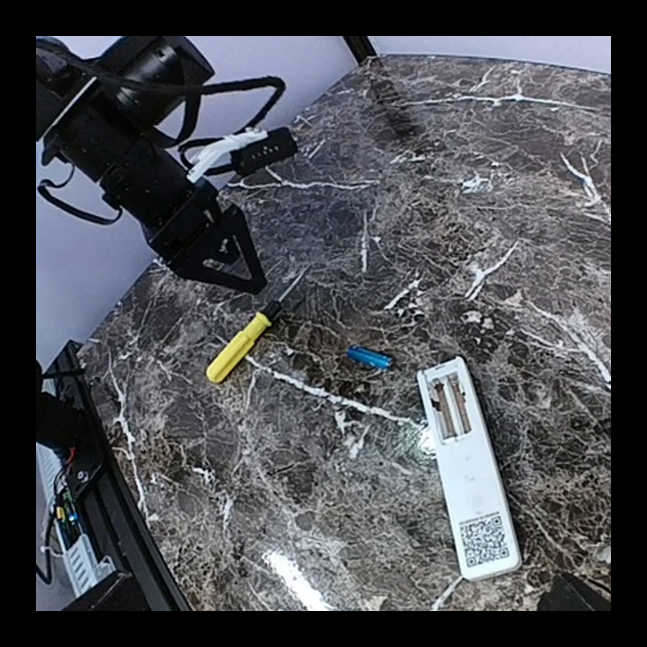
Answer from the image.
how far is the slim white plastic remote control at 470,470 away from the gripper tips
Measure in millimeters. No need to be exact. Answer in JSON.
{"answer_mm": 202}
